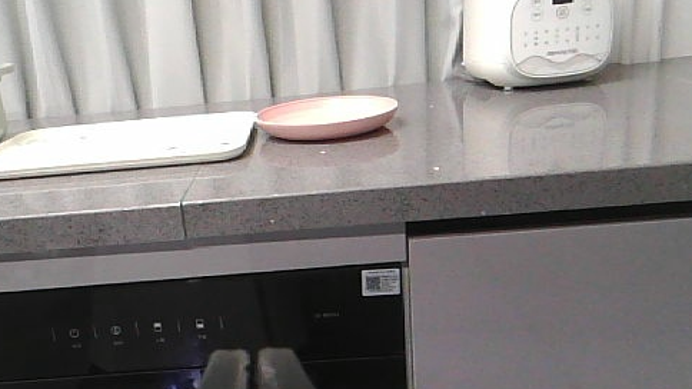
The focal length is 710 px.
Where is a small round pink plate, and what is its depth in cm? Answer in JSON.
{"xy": [326, 110], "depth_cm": 107.8}
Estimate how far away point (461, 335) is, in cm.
76.9
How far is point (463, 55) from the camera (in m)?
1.20
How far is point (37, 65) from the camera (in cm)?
135.1
